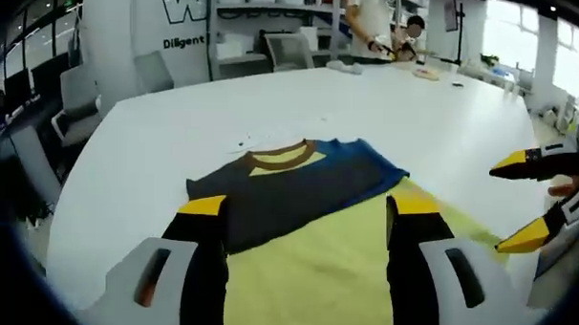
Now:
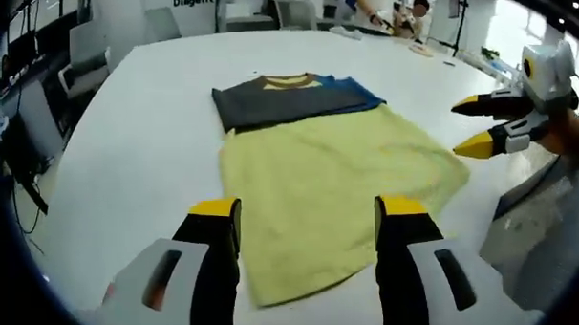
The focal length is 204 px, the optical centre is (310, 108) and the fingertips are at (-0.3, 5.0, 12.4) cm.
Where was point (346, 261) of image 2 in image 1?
out of view
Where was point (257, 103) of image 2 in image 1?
[243, 206]
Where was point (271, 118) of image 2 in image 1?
[262, 231]
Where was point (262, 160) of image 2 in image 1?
[253, 298]
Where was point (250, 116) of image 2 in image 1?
[234, 230]
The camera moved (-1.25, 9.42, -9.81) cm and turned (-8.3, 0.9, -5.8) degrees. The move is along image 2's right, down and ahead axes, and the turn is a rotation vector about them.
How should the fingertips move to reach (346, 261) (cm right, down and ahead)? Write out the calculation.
Same point in image 1: out of view, so can't triangulate
Depth ≈ 14.6 cm
Right of the camera ≈ 3.3 cm
Down from the camera ≈ 14.1 cm
Offset = (right, down, depth) - fingertips = (3.3, 14.1, 14.6) - (-0.3, 5.0, 12.4) = (3.6, 9.1, 2.2) cm
Would closing now pinch that exact spot? no
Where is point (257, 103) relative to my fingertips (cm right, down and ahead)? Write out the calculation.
Same point in image 1: (243, 206)
Lens distortion: too large to triangulate
Depth ≈ 35.9 cm
Right of the camera ≈ -9.6 cm
Down from the camera ≈ -0.9 cm
Offset = (right, down, depth) - fingertips = (-9.6, -0.9, 35.9) - (-0.3, 5.0, 12.4) = (-9.3, -5.9, 23.5) cm
Would closing now pinch that exact spot? no
